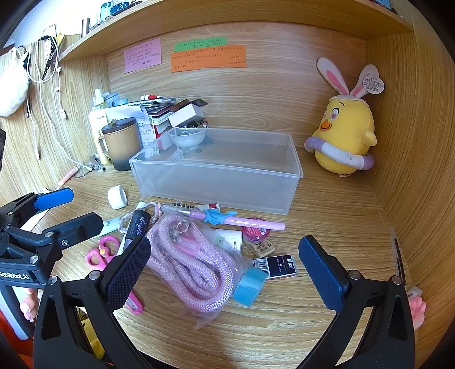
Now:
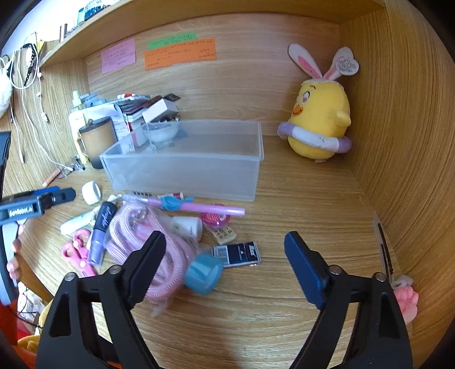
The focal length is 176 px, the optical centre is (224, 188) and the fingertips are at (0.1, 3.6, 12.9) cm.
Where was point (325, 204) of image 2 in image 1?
[349, 219]
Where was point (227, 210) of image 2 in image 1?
[267, 225]
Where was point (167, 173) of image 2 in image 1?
[199, 182]
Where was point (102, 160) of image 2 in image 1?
[131, 165]
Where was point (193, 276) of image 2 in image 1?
[243, 289]
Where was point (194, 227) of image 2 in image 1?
[238, 241]
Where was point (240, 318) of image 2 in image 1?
[280, 325]
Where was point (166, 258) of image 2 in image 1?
[212, 272]
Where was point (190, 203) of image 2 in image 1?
[233, 218]
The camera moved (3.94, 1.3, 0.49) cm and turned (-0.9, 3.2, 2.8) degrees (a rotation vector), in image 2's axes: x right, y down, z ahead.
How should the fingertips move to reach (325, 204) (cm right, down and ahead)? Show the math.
Same point in image 1: (349, 219)
Lens distortion: too large to triangulate
Estimated depth ≈ 23.8 cm
Right of the camera ≈ 15.6 cm
Down from the camera ≈ 2.4 cm
Offset = (right, down, depth) - fingertips = (15.6, 2.4, 23.8) - (0.1, 3.6, 12.9) = (15.5, -1.2, 10.9) cm
Between the fingers? no
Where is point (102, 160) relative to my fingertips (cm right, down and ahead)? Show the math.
Same point in image 1: (131, 165)
Lens distortion: too large to triangulate
Estimated depth ≈ 24.1 cm
Right of the camera ≈ -20.4 cm
Down from the camera ≈ -4.7 cm
Offset = (right, down, depth) - fingertips = (-20.4, -4.7, 24.1) - (0.1, 3.6, 12.9) = (-20.5, -8.3, 11.2) cm
Between the fingers? no
